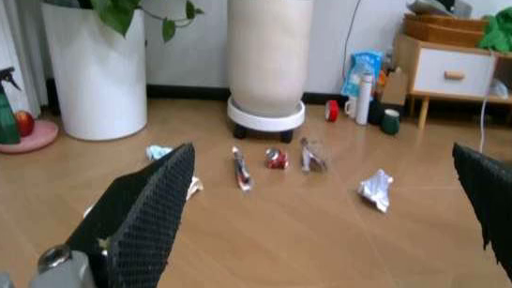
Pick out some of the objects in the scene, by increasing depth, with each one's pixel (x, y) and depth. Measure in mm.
- crumpled silver foil wrapper: [374, 189]; 1123 mm
- red apple: [25, 122]; 1177 mm
- white plant pot: [99, 74]; 1196 mm
- crushed red can: [275, 159]; 1234 mm
- crumpled silver foil wrapper: [314, 157]; 1260 mm
- dark green mug: [390, 120]; 1670 mm
- white bottle: [366, 85]; 1719 mm
- clear plastic bottle: [386, 60]; 1915 mm

